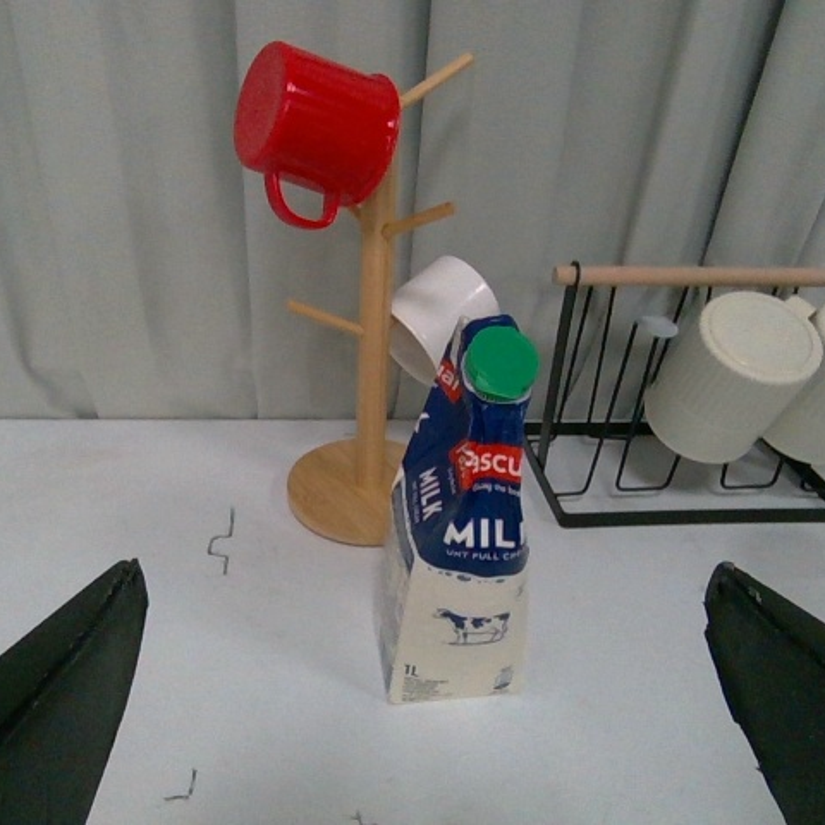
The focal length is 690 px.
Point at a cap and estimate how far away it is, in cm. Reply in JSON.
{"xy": [501, 356], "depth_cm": 28.3}
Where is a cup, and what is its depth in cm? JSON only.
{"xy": [318, 121], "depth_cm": 34.5}
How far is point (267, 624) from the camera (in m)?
0.425
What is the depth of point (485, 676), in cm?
36.8
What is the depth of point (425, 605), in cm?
32.9
